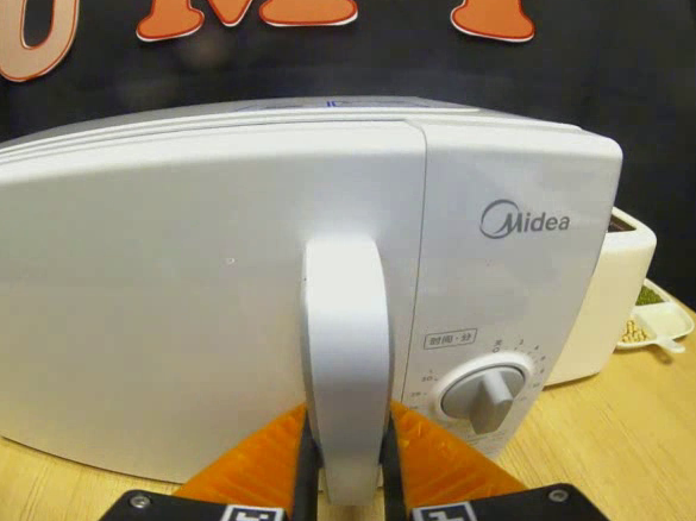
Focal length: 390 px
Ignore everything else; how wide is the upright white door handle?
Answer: 21 mm
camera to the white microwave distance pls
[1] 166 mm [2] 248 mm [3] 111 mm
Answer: 3
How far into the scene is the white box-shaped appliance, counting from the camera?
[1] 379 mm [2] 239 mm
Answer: 2
